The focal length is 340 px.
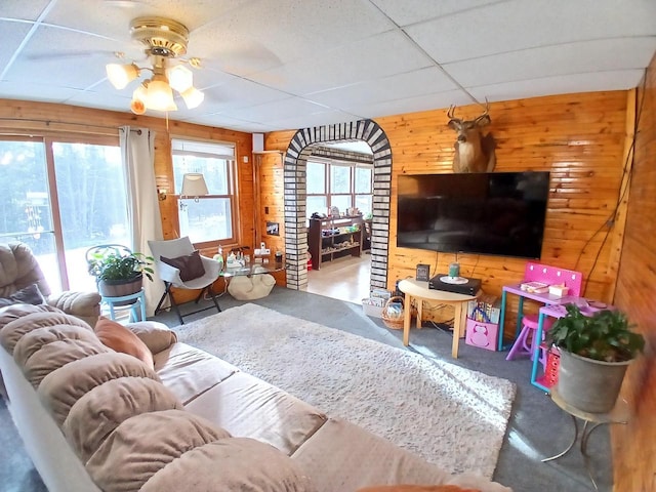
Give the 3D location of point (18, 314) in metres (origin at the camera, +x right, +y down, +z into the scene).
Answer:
(-1.27, 0.28, 1.39)

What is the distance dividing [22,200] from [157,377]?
2.97m

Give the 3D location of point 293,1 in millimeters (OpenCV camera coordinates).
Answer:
(-145, -1034, 1431)

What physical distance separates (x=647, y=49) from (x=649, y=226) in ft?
3.21

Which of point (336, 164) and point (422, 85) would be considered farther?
point (336, 164)

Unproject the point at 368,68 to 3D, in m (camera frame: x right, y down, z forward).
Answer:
(0.27, -1.17, 2.22)

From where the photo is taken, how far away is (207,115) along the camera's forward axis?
12.1 ft

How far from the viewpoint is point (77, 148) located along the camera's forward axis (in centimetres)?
334

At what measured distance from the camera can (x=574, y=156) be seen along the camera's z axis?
2764mm

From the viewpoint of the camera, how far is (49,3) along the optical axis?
1.44 meters

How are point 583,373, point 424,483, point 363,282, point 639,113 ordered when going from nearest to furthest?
point 424,483 → point 583,373 → point 639,113 → point 363,282

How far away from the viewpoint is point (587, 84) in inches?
97.2

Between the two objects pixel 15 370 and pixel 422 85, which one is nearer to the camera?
pixel 15 370

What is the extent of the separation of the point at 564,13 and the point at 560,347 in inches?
59.8

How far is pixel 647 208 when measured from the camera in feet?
6.10

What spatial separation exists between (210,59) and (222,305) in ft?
9.46

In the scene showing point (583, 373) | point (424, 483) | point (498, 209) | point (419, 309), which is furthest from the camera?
point (419, 309)

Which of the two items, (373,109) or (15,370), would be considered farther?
(373,109)

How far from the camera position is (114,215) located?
3.68 m

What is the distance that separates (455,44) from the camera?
184 cm

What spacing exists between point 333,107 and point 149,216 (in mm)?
2326

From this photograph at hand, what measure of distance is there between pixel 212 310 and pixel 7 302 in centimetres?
195

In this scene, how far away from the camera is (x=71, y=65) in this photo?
2156 millimetres
